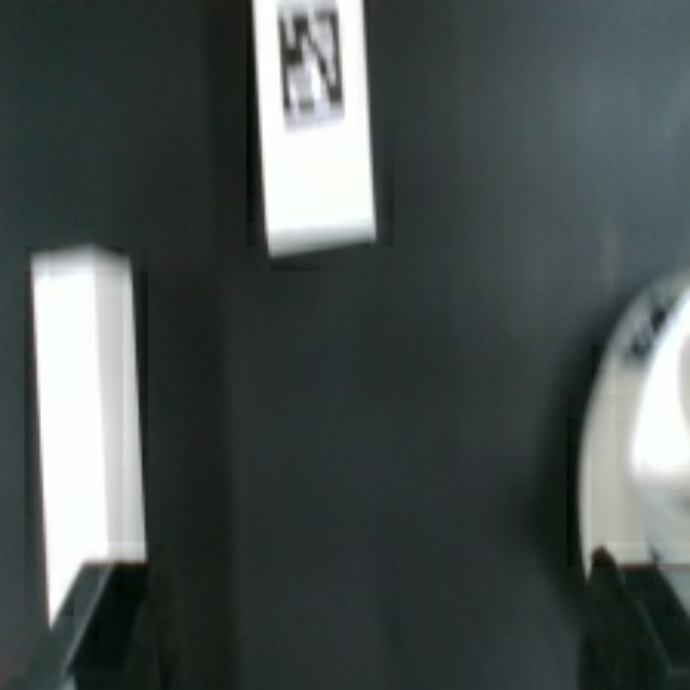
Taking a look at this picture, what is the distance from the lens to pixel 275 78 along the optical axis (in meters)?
0.158

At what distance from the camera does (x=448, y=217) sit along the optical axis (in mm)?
194

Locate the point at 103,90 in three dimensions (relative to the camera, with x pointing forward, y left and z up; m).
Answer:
(0.190, 0.096, 0.054)

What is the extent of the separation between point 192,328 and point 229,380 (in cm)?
1.8

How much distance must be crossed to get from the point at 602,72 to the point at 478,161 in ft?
0.176

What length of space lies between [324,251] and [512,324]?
0.252 feet

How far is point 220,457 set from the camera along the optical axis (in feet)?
0.627

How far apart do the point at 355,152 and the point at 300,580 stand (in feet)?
0.315

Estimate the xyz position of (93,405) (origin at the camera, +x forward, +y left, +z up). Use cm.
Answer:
(16.7, 8.8, -1.3)

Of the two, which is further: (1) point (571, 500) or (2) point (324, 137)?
(1) point (571, 500)

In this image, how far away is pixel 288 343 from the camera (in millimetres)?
192

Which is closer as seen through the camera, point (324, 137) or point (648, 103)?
point (324, 137)

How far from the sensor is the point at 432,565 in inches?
7.58

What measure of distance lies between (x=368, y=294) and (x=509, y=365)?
0.059 m

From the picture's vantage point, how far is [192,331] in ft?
0.627

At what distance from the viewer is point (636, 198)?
0.197 meters

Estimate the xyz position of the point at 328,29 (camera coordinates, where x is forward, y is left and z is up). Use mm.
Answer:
(159, 7, 57)

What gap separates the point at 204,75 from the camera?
0.629 ft

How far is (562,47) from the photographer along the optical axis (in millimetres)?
196

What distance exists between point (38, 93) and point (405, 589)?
0.590ft

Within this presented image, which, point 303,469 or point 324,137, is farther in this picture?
point 303,469
